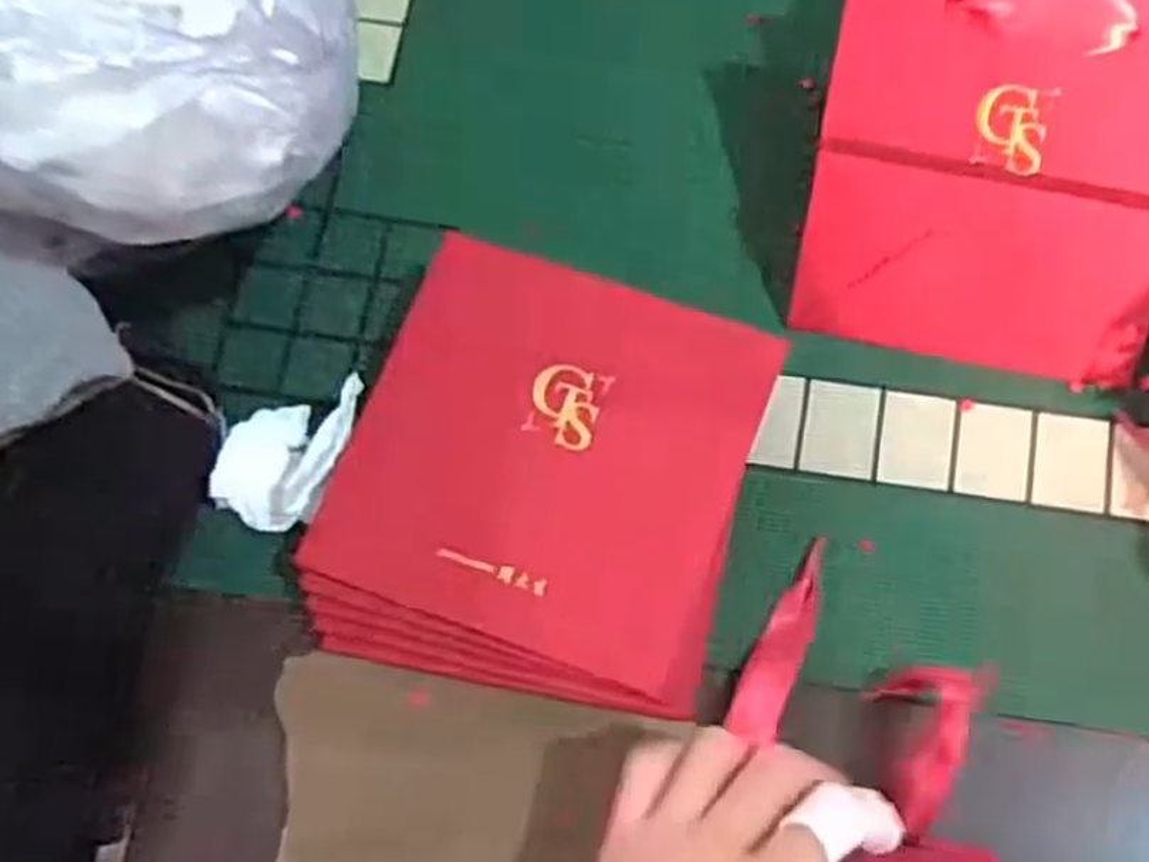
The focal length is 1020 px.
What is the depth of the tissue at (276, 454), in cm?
39.4
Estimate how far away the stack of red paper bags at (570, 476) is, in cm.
38.5
